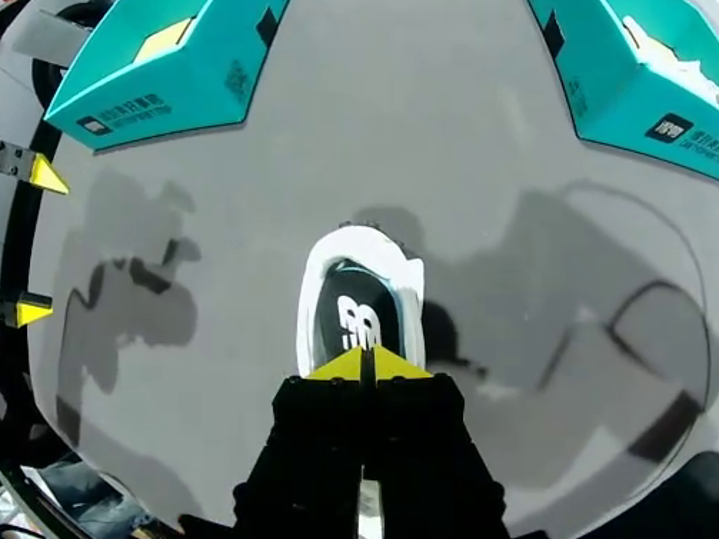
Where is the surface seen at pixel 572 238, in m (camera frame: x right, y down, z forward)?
(0.214, -0.026, 0.250)

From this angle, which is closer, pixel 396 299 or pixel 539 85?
pixel 396 299

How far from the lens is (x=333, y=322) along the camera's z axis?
0.670ft

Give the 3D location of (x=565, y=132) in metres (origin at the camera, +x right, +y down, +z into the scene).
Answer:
(0.234, -0.149, 0.259)

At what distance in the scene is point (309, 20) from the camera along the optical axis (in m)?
0.33

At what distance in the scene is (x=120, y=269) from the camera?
0.33 m

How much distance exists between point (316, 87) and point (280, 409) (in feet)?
1.13

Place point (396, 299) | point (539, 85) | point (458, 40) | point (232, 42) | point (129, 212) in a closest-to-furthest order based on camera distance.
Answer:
point (396, 299) < point (232, 42) < point (539, 85) < point (458, 40) < point (129, 212)

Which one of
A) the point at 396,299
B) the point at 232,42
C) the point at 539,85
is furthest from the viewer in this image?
the point at 539,85

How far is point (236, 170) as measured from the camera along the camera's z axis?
31.2 cm

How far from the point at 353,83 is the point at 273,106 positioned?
3.93 inches

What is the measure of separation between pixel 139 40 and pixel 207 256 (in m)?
0.56

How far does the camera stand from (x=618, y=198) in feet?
0.80

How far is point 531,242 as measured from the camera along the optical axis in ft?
0.84

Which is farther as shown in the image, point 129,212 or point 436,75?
point 129,212

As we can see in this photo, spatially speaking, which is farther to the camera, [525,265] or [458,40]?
[458,40]

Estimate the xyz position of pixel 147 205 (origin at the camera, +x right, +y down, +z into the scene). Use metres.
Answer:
(-0.287, -0.079, 0.330)

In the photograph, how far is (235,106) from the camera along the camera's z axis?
11.54 inches

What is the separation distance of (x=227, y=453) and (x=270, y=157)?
34.3 centimetres

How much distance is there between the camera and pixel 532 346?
0.812 ft

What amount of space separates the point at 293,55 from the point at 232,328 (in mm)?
347

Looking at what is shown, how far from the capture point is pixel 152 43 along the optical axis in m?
0.38

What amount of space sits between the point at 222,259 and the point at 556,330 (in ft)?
1.15
